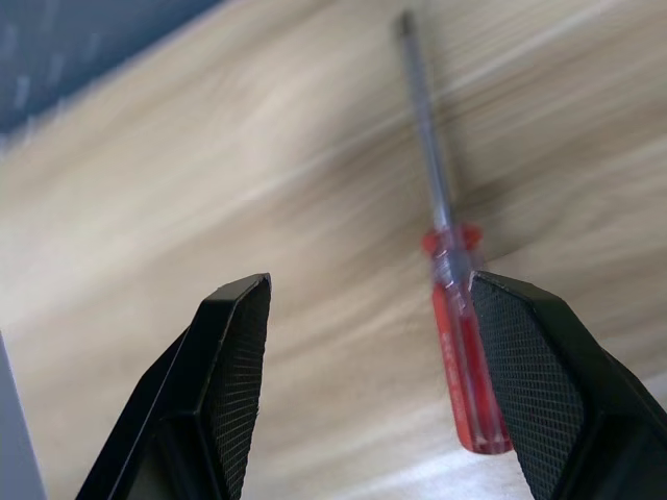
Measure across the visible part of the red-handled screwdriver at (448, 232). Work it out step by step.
Actual size ≈ 2.0 cm
Opposite edges: (425, 236), (478, 229)
Apparent size = √((478 - 425)² + (236 - 229)²) = 53 px
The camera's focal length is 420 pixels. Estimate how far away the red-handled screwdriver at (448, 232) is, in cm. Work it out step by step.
Depth = focal length · actual size / apparent size = 420 · 2.0 / 53 = 15.8 cm
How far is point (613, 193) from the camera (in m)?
0.15
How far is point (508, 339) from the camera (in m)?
0.08
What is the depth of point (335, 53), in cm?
19.3
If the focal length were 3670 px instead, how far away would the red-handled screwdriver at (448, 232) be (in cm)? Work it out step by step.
Depth = focal length · actual size / apparent size = 3670 · 2.0 / 53 = 138.5 cm
